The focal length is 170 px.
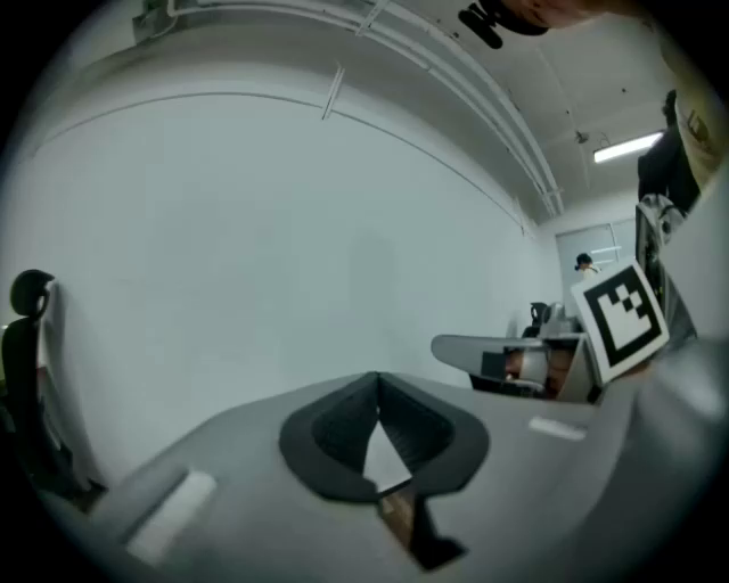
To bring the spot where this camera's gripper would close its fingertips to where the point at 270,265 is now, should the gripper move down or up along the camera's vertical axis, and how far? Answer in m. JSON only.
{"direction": "up", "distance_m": 0.130}

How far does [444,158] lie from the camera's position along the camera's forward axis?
3.294 ft

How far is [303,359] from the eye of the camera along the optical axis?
1.773 feet

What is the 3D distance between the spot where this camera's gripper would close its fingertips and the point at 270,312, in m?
0.515

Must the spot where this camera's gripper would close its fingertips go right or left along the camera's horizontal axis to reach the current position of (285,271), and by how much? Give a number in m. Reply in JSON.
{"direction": "left", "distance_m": 0.293}

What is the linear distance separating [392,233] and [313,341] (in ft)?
1.786

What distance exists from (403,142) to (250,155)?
32.76 inches

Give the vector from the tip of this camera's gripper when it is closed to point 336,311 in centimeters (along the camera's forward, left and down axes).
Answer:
(49.5, 13.2, 2.6)

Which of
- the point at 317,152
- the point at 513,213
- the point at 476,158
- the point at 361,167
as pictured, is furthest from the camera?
the point at 513,213

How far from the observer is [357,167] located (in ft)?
2.221

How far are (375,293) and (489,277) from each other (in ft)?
3.146

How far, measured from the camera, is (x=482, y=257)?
3.550 ft

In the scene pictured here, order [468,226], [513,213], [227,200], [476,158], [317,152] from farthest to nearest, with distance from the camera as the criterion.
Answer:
[513,213]
[476,158]
[468,226]
[317,152]
[227,200]

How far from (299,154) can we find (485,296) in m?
1.350

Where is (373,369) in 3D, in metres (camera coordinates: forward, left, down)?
(0.653, -0.007, 0.324)

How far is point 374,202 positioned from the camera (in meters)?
0.705

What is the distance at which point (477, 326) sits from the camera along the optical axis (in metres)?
1.007

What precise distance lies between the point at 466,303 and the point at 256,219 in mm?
1107

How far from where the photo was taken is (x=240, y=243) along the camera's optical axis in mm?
467

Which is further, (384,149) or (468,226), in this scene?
(468,226)

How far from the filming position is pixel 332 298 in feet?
1.972

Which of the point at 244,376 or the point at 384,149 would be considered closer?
the point at 244,376

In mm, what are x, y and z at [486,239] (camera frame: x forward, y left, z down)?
(1143, -883, -380)

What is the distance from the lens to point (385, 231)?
723 mm

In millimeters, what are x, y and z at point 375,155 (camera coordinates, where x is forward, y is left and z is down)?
(730, -20, -670)

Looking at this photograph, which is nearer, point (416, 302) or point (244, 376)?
point (244, 376)

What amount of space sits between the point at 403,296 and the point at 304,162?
2.305 feet
